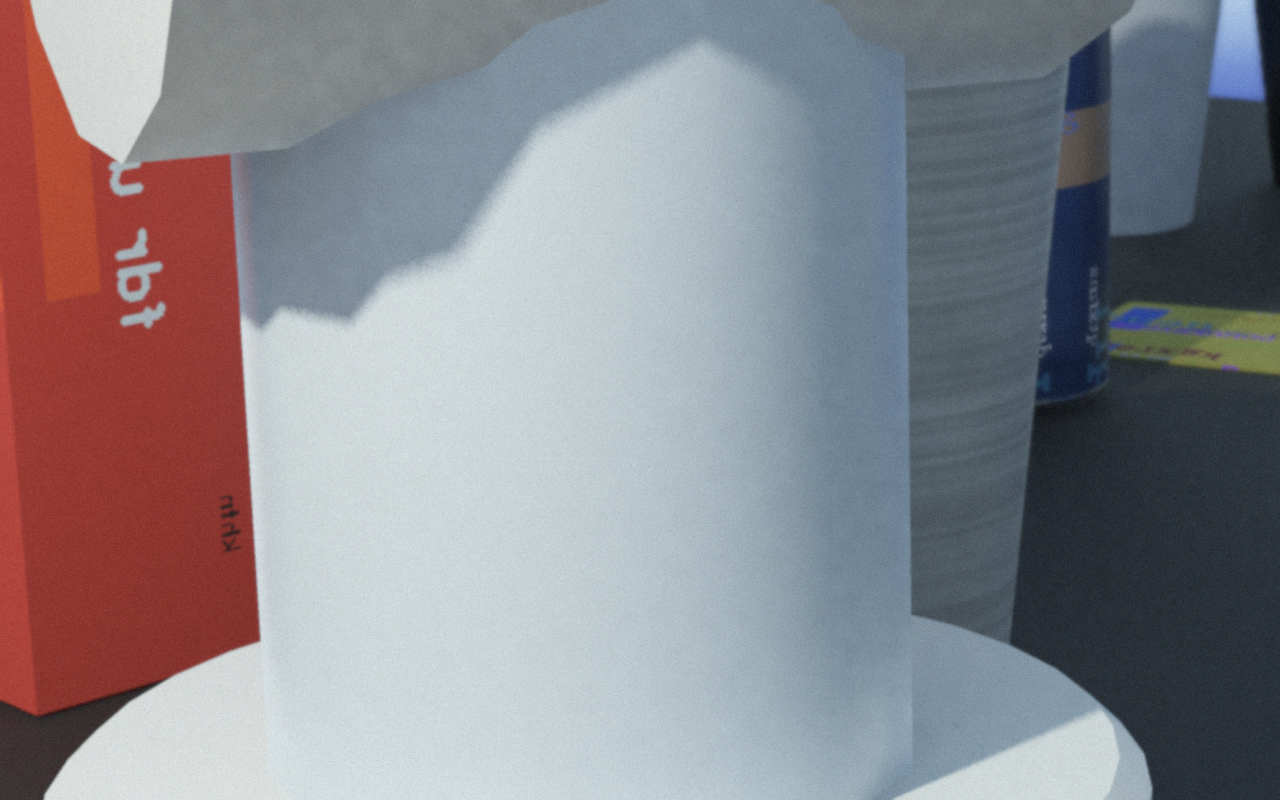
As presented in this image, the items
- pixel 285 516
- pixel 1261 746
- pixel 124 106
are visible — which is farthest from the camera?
pixel 1261 746

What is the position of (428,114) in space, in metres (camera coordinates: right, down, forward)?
(-0.023, -0.031, 0.356)

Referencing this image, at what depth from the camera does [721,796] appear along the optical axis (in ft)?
1.23

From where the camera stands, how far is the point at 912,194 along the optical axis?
1.643ft

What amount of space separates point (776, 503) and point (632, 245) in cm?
3.6

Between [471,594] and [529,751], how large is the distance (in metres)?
0.02

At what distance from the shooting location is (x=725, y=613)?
0.37m

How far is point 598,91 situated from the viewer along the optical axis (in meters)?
0.35

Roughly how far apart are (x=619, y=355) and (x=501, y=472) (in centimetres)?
1.9

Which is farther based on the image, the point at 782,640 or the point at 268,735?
the point at 268,735

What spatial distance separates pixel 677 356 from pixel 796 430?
0.062 feet

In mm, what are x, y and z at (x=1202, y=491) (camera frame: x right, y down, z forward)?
(111, 18, 642)

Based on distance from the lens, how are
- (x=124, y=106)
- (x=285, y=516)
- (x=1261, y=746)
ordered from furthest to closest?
(x=1261, y=746) → (x=285, y=516) → (x=124, y=106)

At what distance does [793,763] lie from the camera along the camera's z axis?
1.247 feet

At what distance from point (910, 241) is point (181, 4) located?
194 millimetres

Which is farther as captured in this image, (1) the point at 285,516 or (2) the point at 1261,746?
(2) the point at 1261,746

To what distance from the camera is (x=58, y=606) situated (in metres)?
0.53

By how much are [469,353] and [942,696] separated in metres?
0.10

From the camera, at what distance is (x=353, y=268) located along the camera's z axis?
0.37 m

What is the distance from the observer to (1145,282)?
828mm

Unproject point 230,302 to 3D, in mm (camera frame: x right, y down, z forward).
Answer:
(-69, -16, 545)

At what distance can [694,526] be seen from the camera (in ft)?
1.20
